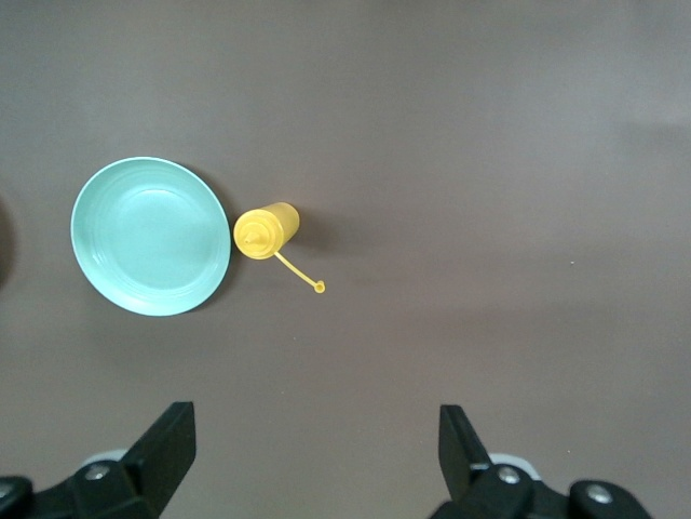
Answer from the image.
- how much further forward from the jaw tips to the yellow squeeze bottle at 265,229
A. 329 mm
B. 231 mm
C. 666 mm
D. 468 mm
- B
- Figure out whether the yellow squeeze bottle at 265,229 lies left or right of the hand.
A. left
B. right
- A
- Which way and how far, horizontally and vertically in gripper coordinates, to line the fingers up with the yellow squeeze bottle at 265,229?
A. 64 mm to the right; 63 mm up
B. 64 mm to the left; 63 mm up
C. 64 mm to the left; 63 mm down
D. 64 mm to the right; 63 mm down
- B
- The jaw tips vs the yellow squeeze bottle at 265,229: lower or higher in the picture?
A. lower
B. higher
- A
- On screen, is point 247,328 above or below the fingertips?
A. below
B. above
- B
